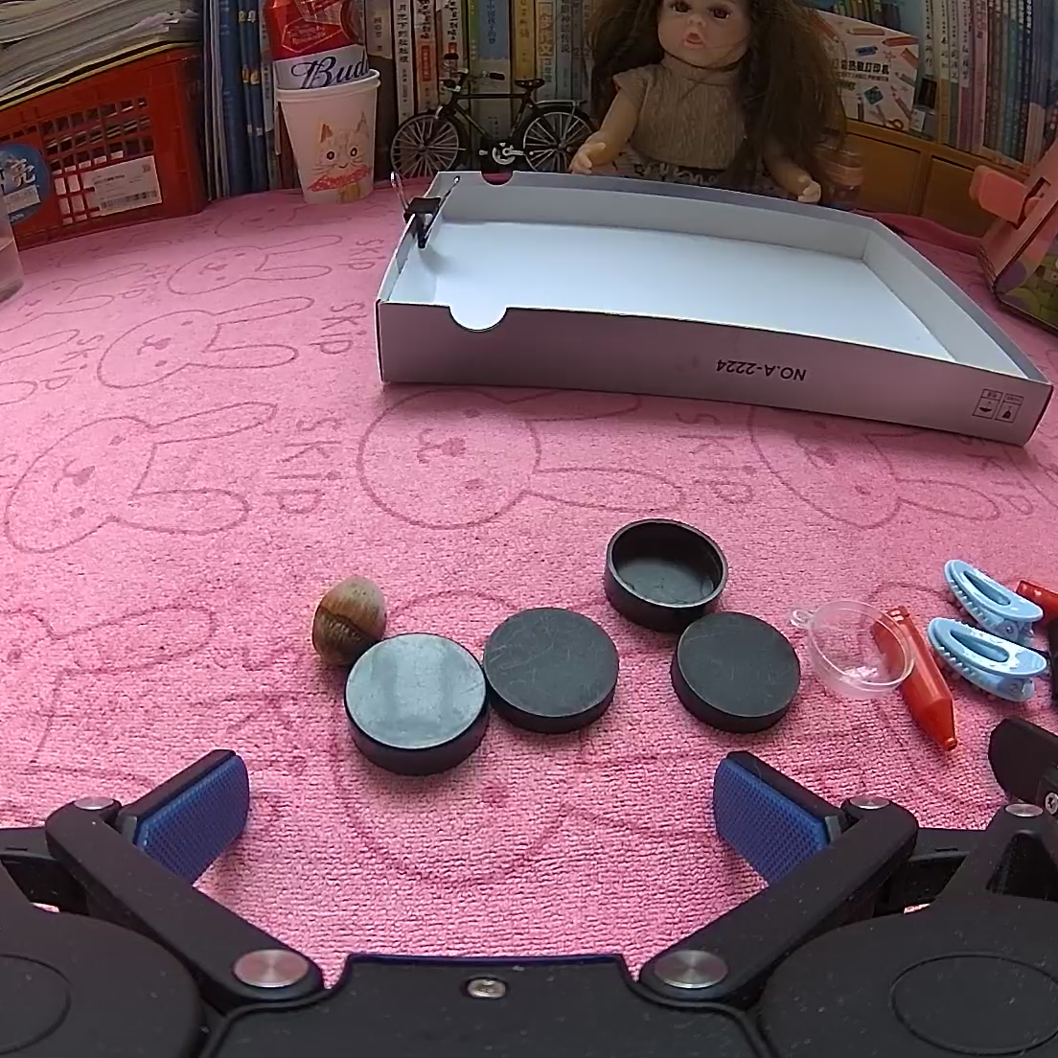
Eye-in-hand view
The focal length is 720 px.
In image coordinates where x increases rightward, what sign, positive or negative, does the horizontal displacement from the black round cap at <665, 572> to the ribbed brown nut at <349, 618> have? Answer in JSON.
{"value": "negative"}

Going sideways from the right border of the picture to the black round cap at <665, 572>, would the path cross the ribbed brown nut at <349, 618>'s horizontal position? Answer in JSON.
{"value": "no"}

